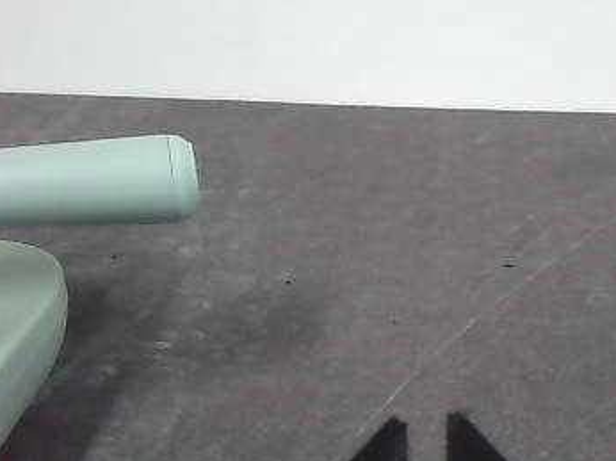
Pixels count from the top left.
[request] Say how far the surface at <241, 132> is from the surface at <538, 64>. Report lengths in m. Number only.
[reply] 0.261
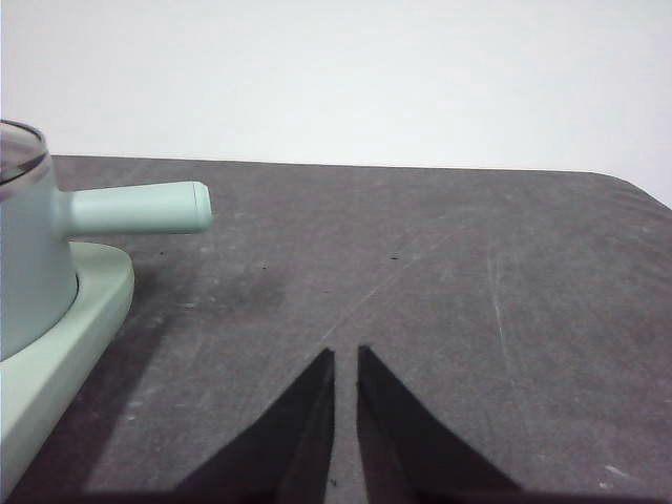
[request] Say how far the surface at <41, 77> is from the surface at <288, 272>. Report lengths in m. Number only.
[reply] 0.504
